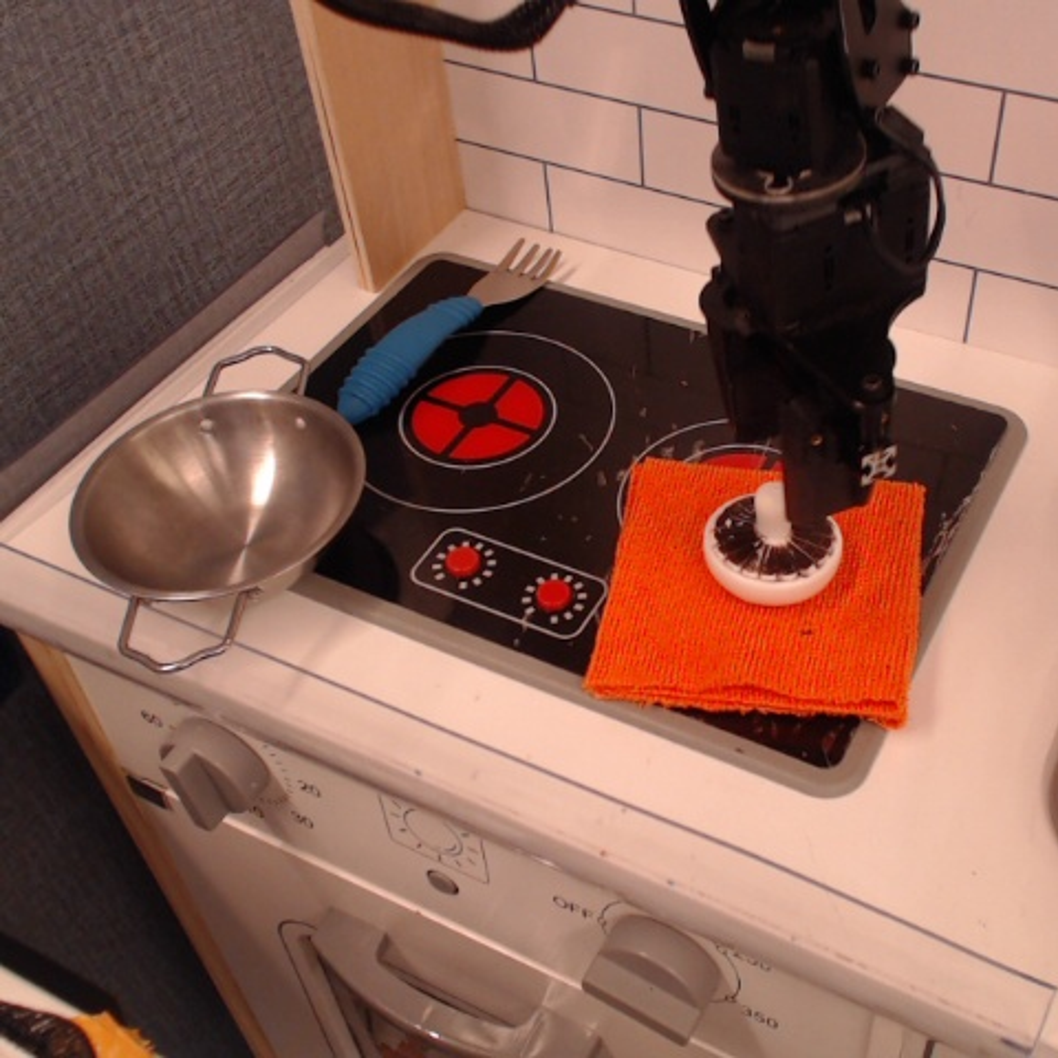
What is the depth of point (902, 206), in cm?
35.0
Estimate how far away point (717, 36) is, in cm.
31.6
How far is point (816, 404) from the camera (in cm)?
36.1
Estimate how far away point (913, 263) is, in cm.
36.4
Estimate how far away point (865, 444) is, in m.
0.353
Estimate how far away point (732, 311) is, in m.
0.402
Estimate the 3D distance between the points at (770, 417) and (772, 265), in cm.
8.8
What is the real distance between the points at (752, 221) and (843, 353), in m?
0.042
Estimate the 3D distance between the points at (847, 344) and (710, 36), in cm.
8.6
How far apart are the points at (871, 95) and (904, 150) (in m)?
0.021
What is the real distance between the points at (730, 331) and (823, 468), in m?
0.059
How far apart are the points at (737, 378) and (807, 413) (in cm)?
5.8
